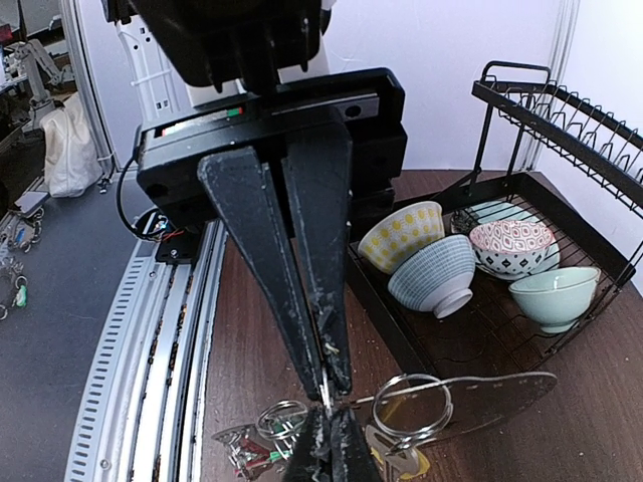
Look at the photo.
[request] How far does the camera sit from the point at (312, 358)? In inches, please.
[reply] 3.5
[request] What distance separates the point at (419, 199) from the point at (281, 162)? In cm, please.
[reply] 40.7
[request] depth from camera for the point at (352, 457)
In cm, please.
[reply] 6.5
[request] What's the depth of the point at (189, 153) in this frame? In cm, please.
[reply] 9.7
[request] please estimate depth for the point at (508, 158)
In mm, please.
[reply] 758
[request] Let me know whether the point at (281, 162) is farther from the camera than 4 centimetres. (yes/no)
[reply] yes
